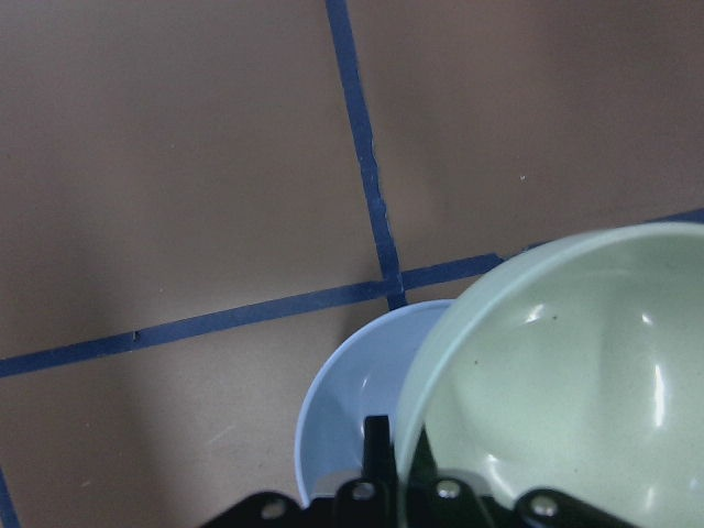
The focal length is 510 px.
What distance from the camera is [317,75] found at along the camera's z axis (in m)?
0.25

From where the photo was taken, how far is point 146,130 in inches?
10.21

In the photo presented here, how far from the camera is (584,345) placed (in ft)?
0.57

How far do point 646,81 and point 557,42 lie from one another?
48mm

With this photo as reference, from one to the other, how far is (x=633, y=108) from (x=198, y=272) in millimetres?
235

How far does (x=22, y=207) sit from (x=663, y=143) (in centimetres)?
32.9

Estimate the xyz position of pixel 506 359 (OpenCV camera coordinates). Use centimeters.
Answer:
(5.2, 3.2, 17.4)

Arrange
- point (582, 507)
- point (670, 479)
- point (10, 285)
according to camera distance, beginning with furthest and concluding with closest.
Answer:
1. point (10, 285)
2. point (670, 479)
3. point (582, 507)

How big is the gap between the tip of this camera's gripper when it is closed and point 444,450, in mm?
28

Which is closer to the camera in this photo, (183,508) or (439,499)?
(439,499)

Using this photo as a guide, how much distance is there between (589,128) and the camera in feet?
0.83

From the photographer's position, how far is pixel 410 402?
0.14 meters

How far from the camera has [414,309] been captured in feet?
0.74

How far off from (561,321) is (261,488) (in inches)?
7.69

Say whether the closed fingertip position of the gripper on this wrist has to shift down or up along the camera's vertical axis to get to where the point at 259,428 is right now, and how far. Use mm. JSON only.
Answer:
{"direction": "down", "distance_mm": 32}

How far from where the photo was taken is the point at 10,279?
10.66 inches

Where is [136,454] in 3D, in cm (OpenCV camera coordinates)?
(-12.0, 10.5, 28.2)

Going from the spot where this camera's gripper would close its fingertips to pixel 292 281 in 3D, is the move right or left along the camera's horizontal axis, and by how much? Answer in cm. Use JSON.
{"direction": "left", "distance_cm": 4.4}

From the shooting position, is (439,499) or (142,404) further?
(142,404)

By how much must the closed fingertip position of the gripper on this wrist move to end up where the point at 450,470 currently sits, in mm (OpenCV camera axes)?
(21, 13, 15)

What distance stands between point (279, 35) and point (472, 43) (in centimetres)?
9.5

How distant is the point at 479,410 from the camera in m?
0.18

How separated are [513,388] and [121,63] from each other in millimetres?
237

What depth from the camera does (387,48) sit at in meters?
0.25

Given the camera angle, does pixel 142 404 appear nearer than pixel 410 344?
No

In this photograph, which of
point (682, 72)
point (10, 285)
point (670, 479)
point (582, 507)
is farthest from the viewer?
point (10, 285)

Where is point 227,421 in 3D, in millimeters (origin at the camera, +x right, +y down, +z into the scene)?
(-69, 86, 278)
